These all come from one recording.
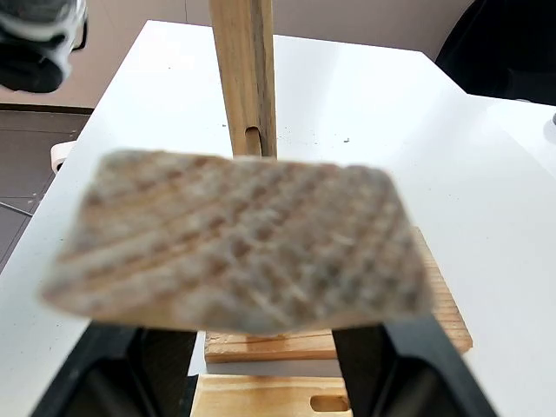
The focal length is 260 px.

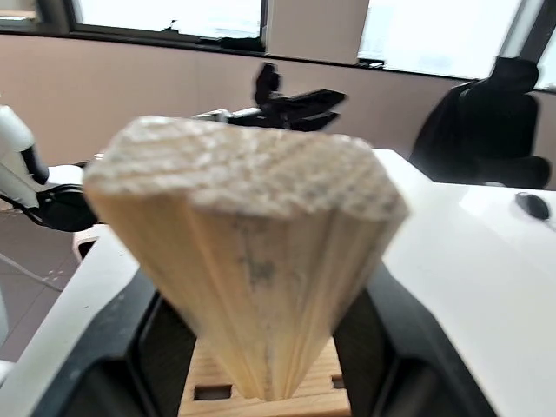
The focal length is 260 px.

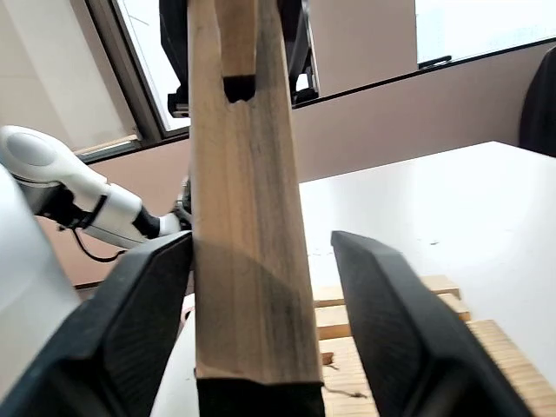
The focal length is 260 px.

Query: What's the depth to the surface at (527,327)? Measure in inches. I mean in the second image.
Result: 14.5 inches
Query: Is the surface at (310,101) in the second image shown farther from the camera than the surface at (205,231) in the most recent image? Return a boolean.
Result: true
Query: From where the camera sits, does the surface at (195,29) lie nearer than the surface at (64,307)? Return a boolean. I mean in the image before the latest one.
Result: false
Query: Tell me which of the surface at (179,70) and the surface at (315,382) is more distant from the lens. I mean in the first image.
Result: the surface at (179,70)
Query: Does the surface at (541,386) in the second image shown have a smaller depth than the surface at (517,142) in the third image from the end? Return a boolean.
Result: true
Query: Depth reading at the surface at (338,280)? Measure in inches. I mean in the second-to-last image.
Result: 2.4 inches
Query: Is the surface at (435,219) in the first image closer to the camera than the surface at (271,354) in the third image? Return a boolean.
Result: false
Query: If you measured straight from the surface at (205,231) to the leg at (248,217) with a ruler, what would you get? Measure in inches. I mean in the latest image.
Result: 0.6 inches
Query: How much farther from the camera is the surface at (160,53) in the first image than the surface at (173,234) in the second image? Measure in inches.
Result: 19.9 inches
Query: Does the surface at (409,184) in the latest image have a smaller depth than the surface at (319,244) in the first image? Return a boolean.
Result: false
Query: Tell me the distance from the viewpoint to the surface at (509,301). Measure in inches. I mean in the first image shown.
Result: 11.1 inches
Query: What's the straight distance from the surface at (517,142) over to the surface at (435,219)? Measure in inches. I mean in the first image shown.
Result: 13.0 inches
